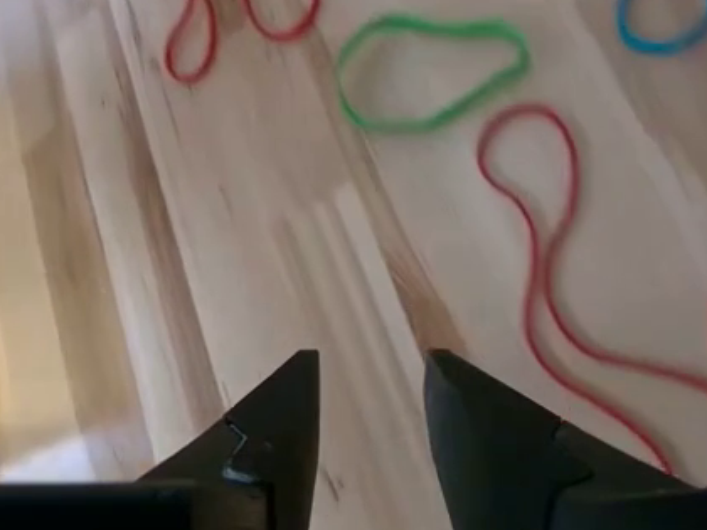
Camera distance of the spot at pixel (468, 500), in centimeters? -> 8.3 cm
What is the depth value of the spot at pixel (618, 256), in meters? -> 0.160 m
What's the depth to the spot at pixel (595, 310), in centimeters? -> 16.0 cm
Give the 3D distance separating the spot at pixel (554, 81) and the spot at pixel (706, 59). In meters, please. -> 0.040 m
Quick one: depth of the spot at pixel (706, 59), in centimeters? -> 15.8 cm
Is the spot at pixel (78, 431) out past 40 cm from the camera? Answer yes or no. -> No
